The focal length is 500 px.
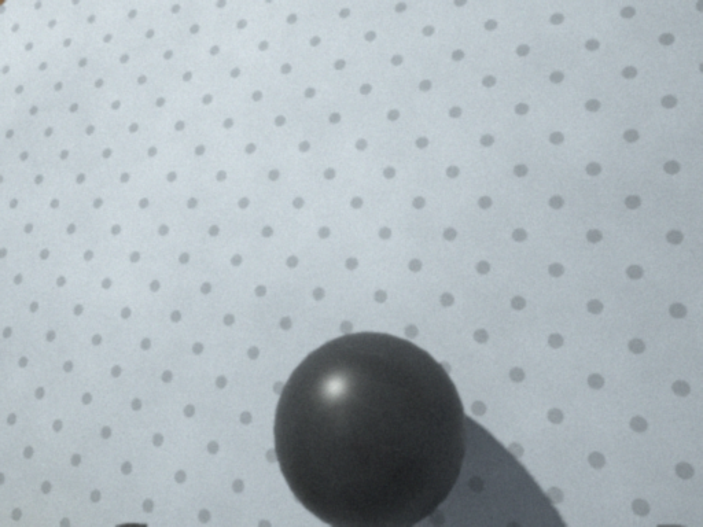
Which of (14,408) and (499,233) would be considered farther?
(14,408)

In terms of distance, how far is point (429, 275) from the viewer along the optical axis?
7.18 inches

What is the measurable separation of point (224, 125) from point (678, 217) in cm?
17.8

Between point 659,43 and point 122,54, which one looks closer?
point 659,43

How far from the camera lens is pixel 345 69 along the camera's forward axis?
209 mm

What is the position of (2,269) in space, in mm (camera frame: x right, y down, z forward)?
(-163, 3, 233)

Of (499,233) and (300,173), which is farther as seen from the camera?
(300,173)

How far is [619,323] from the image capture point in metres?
0.16

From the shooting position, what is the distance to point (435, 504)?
131 mm

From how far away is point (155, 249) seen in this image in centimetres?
21.4

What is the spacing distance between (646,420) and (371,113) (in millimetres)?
146

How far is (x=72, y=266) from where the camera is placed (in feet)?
0.73

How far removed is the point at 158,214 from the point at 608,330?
18.2 cm

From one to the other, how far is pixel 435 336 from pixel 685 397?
79 mm

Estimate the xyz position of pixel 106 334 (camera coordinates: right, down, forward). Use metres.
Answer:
(-0.104, 0.030, 0.212)

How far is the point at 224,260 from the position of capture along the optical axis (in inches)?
8.06

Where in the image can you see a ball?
[370,431]

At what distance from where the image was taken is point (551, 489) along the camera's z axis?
0.521 feet
